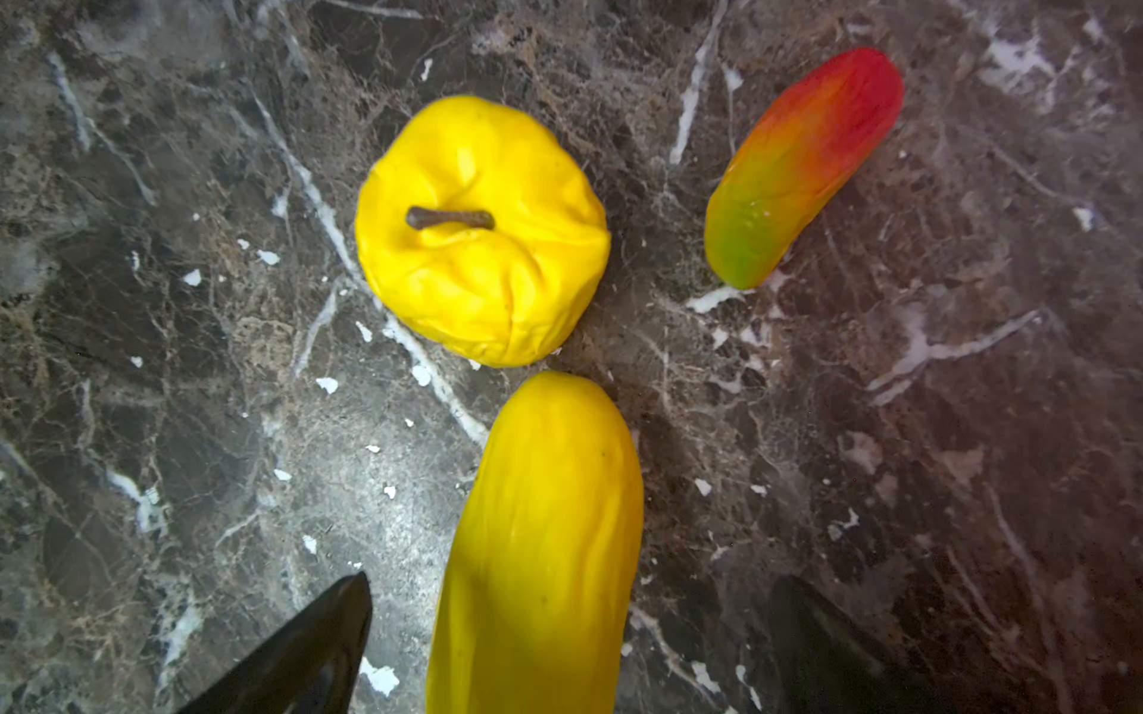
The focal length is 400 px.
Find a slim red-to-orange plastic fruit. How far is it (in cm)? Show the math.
Pixel: (831, 117)
Edge pixels: (755, 126), (834, 193)
Size in the image = sqrt((834 - 755)**2 + (193 - 126)**2) = 104 px
Real size ~ 3.2 cm
Distance = focal length * real size / size in the image = 400 * 3.2 / 104 = 12.3 cm
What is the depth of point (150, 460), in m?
0.15
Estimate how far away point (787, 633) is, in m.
0.08
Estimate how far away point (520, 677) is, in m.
0.09
